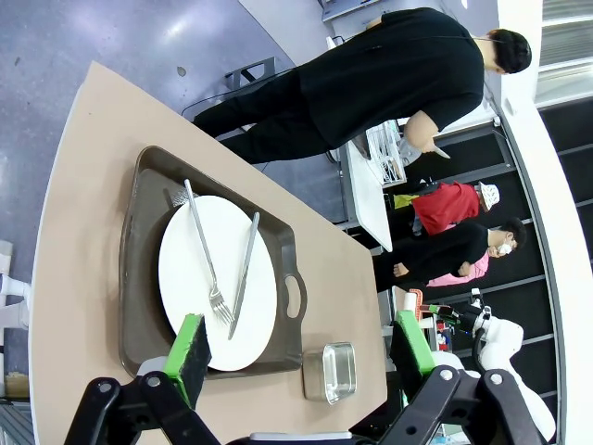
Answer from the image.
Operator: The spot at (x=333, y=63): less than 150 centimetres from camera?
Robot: Yep
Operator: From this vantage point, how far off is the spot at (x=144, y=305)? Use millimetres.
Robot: 364 millimetres
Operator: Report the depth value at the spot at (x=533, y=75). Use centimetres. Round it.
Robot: 286 centimetres
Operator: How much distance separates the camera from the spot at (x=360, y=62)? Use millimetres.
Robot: 1004 millimetres
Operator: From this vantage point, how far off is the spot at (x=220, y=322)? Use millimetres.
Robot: 455 millimetres
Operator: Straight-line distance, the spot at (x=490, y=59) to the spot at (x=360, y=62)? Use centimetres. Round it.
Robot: 49 centimetres
